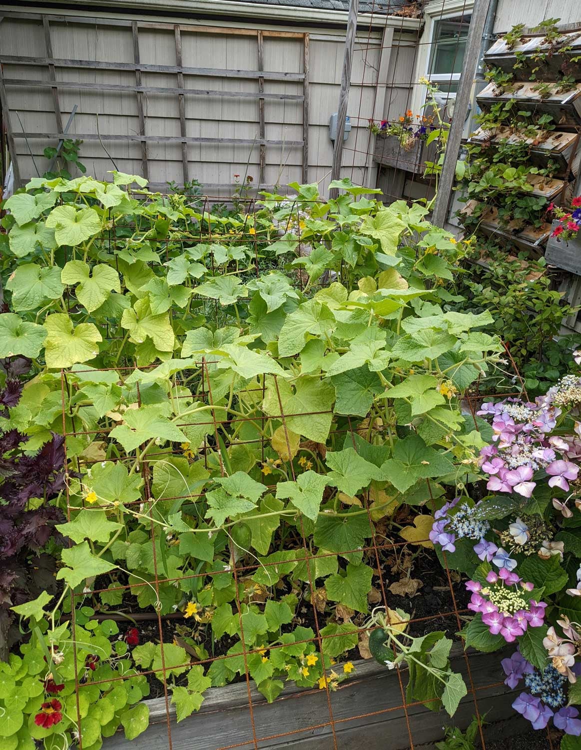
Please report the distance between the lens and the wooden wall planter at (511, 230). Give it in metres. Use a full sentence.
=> The range from the camera to the wooden wall planter at (511, 230) is 4.502 metres.
